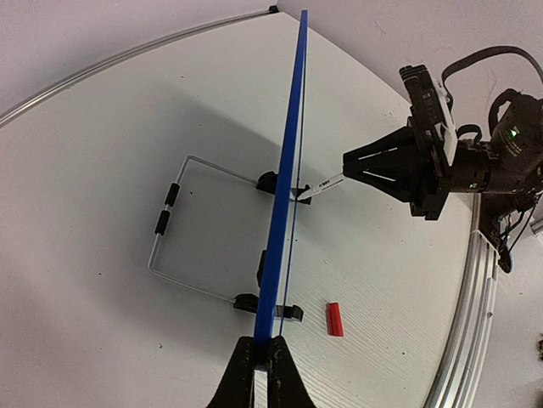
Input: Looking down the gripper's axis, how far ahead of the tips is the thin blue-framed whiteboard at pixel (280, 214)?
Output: 34mm
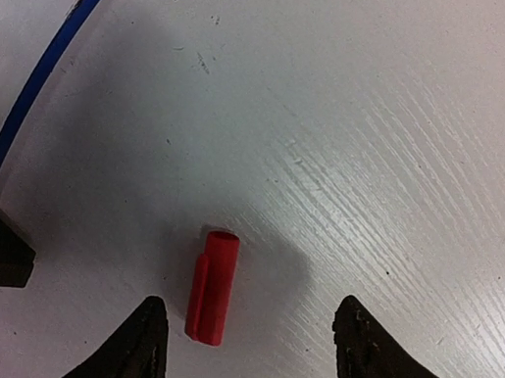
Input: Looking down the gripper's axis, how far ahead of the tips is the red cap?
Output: 17mm
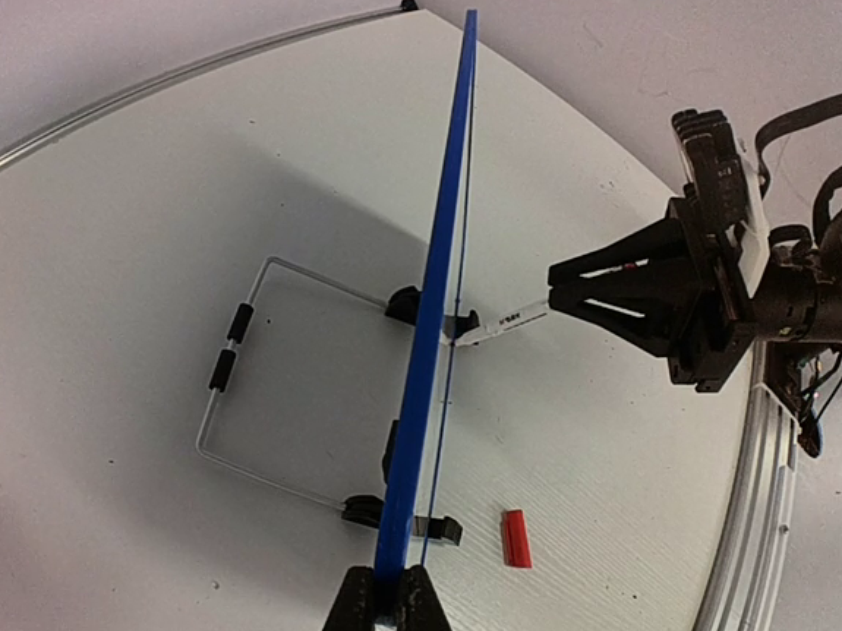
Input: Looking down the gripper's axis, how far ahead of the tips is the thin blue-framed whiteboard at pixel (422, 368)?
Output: 32mm
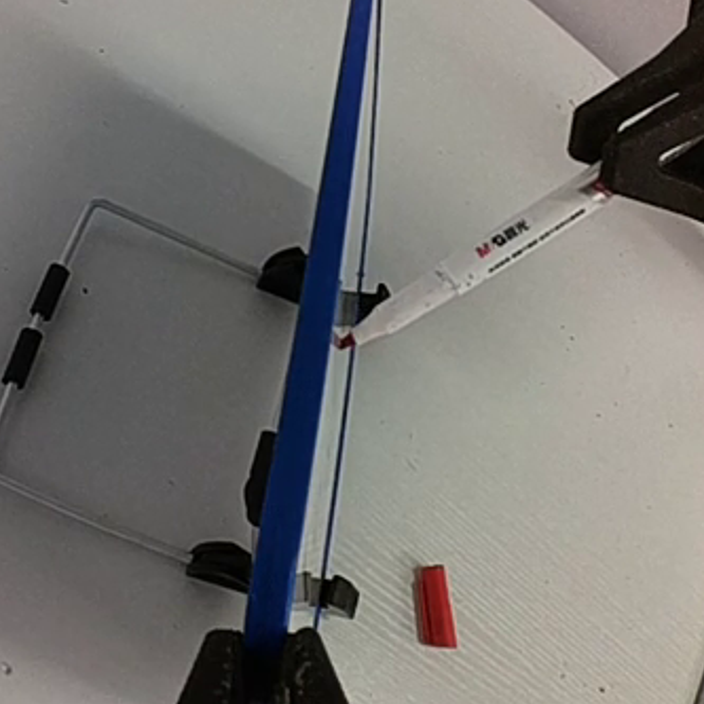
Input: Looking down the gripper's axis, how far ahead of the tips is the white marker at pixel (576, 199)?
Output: 105mm
